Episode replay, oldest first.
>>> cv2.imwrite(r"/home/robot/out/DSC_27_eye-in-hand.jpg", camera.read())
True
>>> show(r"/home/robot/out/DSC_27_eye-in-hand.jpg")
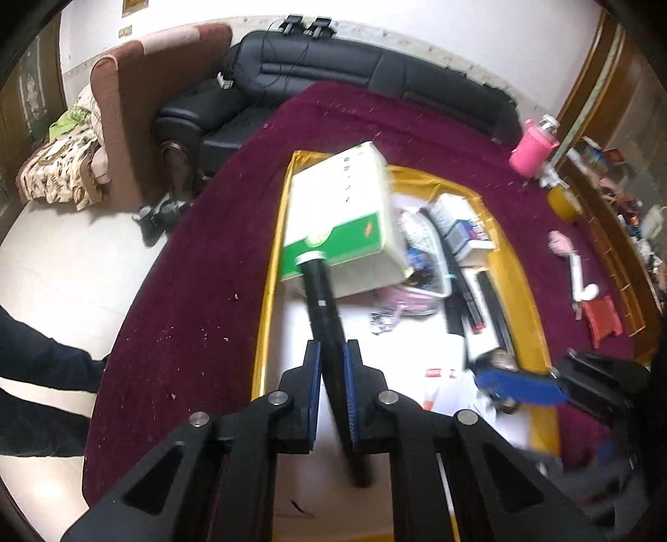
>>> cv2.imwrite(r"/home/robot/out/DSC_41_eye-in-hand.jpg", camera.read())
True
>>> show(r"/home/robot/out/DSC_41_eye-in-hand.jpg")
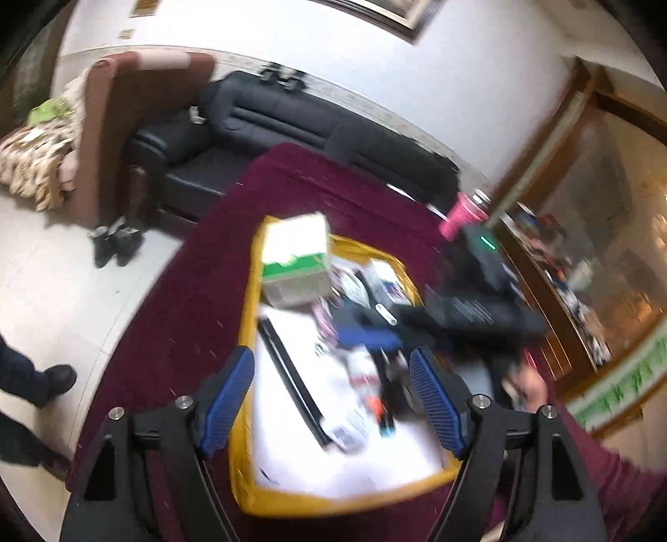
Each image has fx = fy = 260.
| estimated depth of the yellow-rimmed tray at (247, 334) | 8.1 inches. |
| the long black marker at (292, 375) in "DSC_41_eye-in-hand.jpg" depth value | 8.7 inches. |
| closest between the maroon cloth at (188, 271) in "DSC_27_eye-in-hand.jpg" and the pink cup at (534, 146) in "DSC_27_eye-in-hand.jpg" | The maroon cloth. |
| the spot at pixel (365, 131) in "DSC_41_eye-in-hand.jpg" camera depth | 53.9 inches. |
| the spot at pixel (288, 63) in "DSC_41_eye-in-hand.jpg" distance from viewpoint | 46.7 inches. |
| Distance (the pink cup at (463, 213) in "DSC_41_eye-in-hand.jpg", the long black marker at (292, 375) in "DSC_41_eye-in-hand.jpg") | 25.9 inches. |
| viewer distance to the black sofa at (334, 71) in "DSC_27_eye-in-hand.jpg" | 40.4 inches. |
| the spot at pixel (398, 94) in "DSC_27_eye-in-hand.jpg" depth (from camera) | 43.1 inches. |
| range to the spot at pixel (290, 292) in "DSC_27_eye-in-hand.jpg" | 7.0 inches. |
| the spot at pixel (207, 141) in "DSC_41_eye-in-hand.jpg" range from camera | 44.7 inches. |
